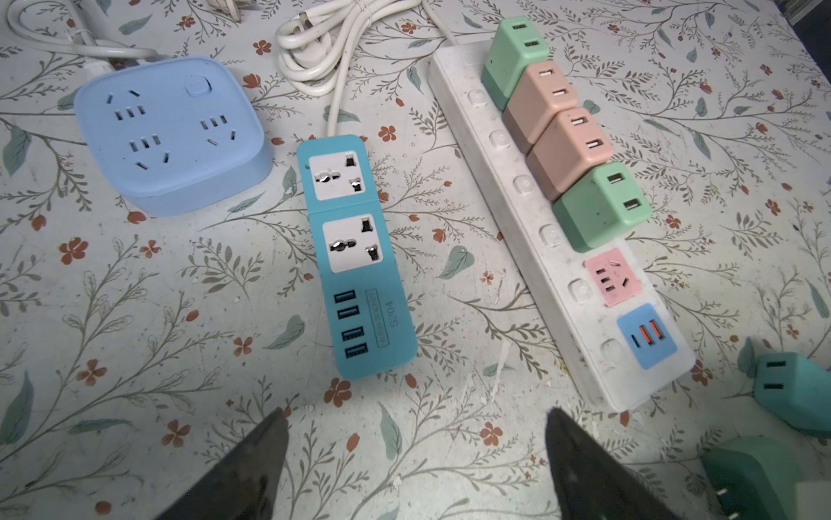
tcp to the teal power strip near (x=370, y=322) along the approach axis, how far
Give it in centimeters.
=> Around 8.2 centimeters to go.
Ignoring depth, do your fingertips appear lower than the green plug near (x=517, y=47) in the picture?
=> Yes.
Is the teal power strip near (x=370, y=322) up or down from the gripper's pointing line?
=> In the gripper frame, pointing straight at the teal power strip near (x=370, y=322) requires the gripper to move down.
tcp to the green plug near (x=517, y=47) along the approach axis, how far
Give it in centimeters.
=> Around 18.6 centimeters to go.
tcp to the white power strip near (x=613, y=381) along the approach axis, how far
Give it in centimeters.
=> Around 7.2 centimeters to go.
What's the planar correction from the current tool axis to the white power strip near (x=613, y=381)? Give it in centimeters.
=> It's 12.9 centimeters right and 6.2 centimeters down in the gripper's frame.
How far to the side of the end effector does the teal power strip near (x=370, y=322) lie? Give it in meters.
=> From here, 0.026 meters left.
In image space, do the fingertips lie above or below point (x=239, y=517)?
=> The fingertips appear above point (x=239, y=517) in the shot.
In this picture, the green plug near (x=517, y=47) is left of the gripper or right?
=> Right for the green plug near (x=517, y=47).
